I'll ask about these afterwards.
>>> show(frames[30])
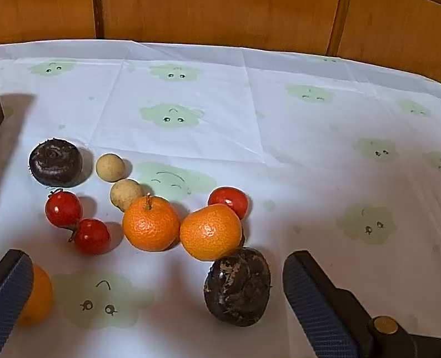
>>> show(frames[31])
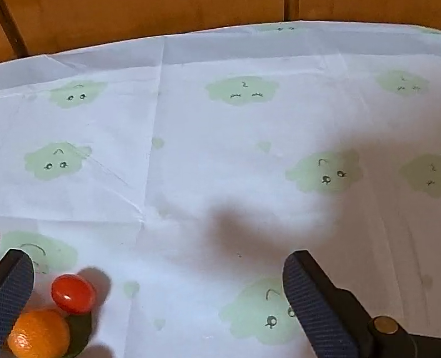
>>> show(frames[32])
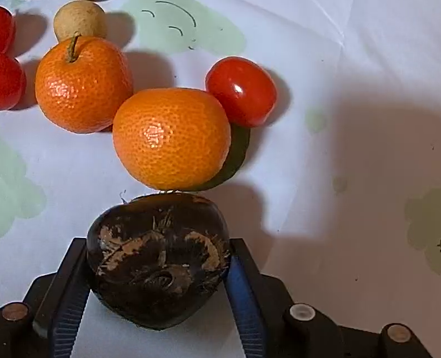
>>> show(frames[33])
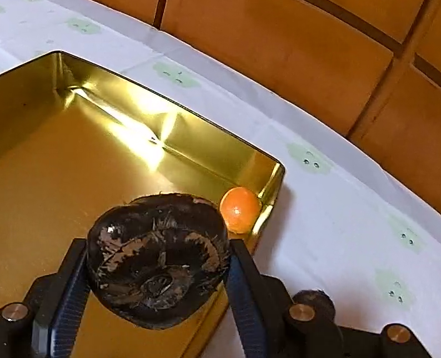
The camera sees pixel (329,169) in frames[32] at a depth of 150mm.
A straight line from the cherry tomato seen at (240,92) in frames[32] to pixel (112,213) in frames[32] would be 69mm long.
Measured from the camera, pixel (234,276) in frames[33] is 108mm away.
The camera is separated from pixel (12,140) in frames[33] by 285mm.
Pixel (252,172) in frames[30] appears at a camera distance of 316mm.
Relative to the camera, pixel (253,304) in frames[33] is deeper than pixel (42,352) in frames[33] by 23mm.
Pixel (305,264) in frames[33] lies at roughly 313mm from the camera.
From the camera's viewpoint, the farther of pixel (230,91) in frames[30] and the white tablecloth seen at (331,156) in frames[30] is pixel (230,91) in frames[30].
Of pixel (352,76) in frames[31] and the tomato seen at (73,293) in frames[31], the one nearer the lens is the tomato seen at (73,293) in frames[31].
